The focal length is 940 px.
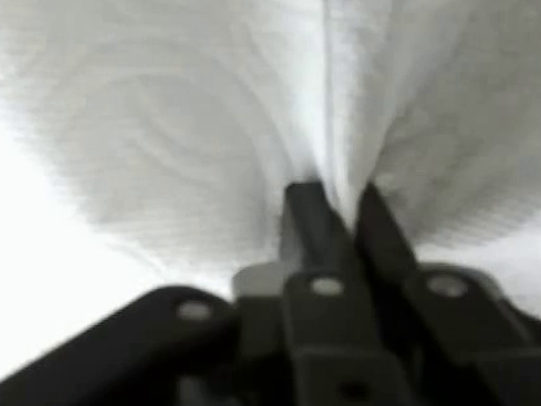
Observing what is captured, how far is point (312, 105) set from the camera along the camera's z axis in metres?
0.160

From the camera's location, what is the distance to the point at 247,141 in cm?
16.2

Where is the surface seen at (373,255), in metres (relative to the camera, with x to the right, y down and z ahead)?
(0.015, 0.008, 0.143)

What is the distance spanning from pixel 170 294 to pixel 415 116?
6.1 cm

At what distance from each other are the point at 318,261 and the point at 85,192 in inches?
1.79

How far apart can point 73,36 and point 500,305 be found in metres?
0.078

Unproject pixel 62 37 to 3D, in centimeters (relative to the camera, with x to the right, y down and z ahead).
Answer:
(-3.4, -2.7, 15.2)

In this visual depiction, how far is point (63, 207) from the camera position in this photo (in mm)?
163

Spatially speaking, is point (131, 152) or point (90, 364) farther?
point (131, 152)

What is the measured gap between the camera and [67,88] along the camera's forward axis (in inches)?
6.09

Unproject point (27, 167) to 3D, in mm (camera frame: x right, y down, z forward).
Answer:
(-42, -6, 160)

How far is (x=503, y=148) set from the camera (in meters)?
0.168

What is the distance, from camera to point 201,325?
4.60 inches

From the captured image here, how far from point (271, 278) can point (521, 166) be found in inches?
2.04

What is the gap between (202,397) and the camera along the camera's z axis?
4.72 inches

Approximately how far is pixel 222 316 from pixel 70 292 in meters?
0.062

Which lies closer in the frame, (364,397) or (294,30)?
(364,397)

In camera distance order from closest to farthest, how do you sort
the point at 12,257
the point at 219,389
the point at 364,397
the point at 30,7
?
the point at 364,397 < the point at 219,389 < the point at 30,7 < the point at 12,257

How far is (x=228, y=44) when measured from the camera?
0.512 ft

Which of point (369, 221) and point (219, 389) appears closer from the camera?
point (219, 389)

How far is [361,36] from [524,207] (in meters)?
0.043

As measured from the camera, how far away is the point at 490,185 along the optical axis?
16.9cm

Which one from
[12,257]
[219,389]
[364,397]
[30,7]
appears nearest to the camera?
[364,397]
